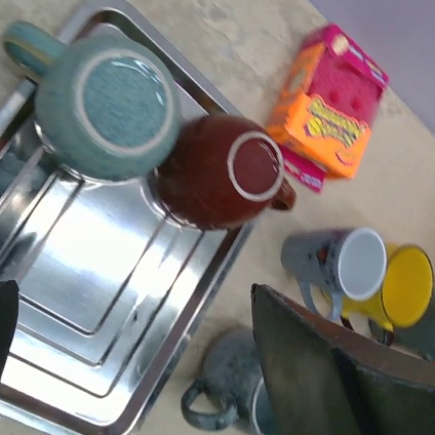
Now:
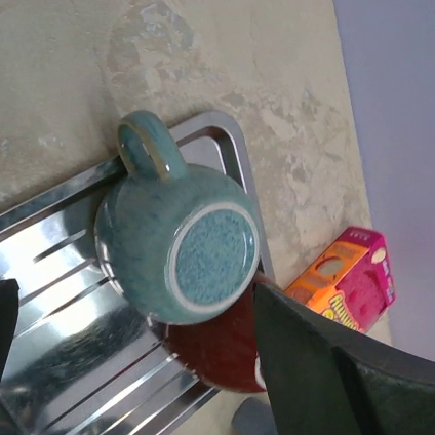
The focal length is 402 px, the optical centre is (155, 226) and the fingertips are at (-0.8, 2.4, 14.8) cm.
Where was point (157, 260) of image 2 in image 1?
[71, 124]
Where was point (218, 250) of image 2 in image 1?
[127, 97]
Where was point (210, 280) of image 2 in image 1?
[135, 123]
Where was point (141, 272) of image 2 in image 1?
[68, 142]
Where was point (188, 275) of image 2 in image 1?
[109, 126]
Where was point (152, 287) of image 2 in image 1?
[83, 149]
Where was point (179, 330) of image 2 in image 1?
[165, 191]
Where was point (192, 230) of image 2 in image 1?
[88, 87]
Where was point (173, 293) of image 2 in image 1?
[103, 145]
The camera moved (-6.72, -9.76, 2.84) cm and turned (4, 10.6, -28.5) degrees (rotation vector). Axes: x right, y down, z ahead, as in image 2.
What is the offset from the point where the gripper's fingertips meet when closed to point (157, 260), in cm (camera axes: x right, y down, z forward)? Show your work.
Same point in image 1: (71, 124)
Lens distortion: small
Corrected for the turn = (71, 124) rotated by (-4, -10.6, 28.5) degrees = (50, 102)
Shift in y = 102 - 260 = -158 px
Pixels from centre = 102 - 226 = -124 px
Depth = (focal length · move down - pixels from centre · move ahead) / shift = (402 · (-9.76) - (-124) · 2.84) / (-158) = (-3923.52 - (-352.16)) / (-158) = -3571.36 / (-158) = 22.6 cm
Right of the camera = (x - centre x) · depth / focal length = (157 - 155) · 22.6 / 402 = 0.1 cm
Down from the camera = (y - centre y) · depth / focal length = (260 - 226) · 22.6 / 402 = 1.9 cm
From the fingertips = (right, down, depth) - fingertips = (0.1, 1.9, 22.6) - (-0.8, 2.4, 14.8) = (0.9, -0.5, 7.8) cm
Would closing now pinch that exact spot? no
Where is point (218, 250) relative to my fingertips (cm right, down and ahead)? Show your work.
Same point in image 1: (127, 97)
Lens distortion: small
Corrected for the turn = (127, 97) rotated by (-4, -10.6, 28.5) degrees = (114, 109)
Shift in y = 109 - 250 = -141 px
Pixels from centre = 109 - 226 = -117 px
Depth = (focal length · move down - pixels from centre · move ahead) / shift = (402 · (-9.76) - (-117) · 2.84) / (-141) = (-3923.52 - (-332.28)) / (-141) = -3591.24 / (-141) = 25.5 cm
Right of the camera = (x - centre x) · depth / focal length = (218 - 155) · 25.5 / 402 = 4.0 cm
Down from the camera = (y - centre y) · depth / focal length = (250 - 226) · 25.5 / 402 = 1.5 cm
From the fingertips = (right, down, depth) - fingertips = (4.0, 1.5, 25.5) - (-0.8, 2.4, 14.8) = (4.8, -0.9, 10.7) cm
Would closing now pinch that exact spot? no
